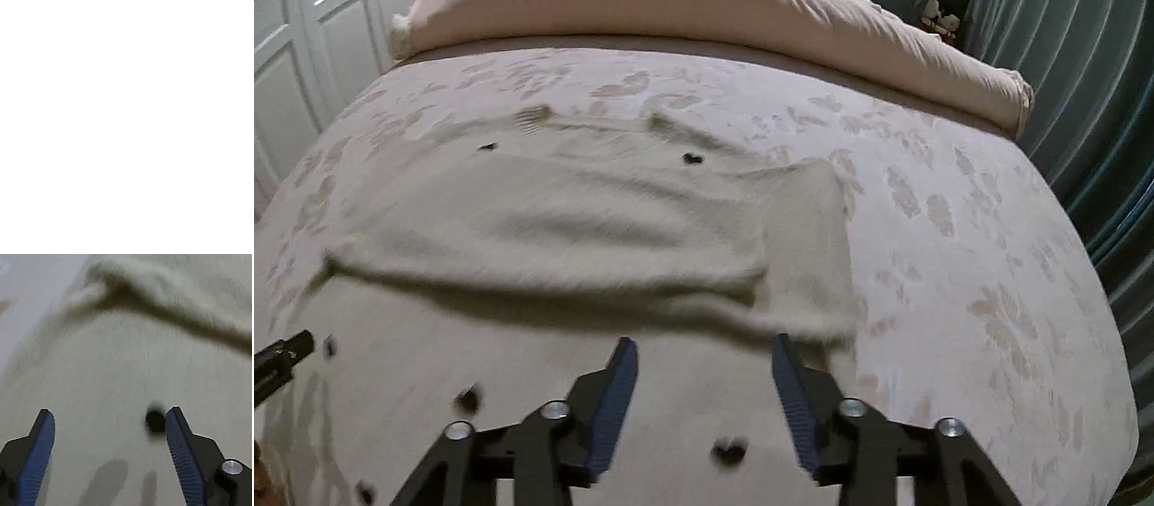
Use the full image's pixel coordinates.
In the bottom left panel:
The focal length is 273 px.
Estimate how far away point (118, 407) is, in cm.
15.7
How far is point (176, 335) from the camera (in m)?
0.18
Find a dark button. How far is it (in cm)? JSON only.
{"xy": [155, 420], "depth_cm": 15.5}
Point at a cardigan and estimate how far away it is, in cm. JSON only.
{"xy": [219, 299], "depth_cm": 19.4}
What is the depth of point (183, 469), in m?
0.09
